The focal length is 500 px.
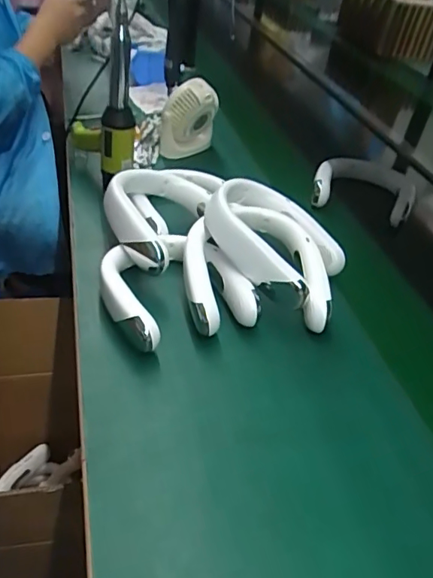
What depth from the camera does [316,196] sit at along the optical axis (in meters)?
1.00

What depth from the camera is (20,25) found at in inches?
48.41

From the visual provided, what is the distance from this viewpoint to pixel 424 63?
2317 mm

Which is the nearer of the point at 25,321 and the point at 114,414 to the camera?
the point at 114,414

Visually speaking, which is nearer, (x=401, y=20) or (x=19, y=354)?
(x=19, y=354)

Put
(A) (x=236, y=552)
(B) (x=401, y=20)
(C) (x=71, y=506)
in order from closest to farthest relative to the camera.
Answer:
(A) (x=236, y=552) < (C) (x=71, y=506) < (B) (x=401, y=20)

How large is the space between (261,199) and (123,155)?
0.925 ft

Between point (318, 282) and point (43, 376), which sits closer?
point (318, 282)

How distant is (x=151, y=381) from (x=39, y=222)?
28.70 inches

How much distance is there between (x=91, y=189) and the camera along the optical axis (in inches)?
37.07

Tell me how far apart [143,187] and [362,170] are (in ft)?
1.79

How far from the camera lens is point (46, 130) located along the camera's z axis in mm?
1167

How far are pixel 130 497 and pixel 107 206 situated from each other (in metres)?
0.42

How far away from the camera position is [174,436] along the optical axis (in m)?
0.53

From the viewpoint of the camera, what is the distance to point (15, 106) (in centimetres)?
103.9

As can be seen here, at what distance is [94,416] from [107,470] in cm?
7.0

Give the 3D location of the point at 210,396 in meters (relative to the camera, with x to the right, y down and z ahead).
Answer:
(-0.007, 0.126, 0.582)

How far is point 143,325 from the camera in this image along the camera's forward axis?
1.977 feet

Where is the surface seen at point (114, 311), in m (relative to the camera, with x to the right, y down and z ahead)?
(-0.129, 0.029, 0.631)

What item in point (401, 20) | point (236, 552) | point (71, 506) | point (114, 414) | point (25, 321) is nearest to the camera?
point (236, 552)

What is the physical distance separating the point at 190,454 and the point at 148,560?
0.366 ft

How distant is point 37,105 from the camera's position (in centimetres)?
109.7

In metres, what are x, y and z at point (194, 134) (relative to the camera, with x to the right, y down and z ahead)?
(-0.049, -0.336, 1.123)
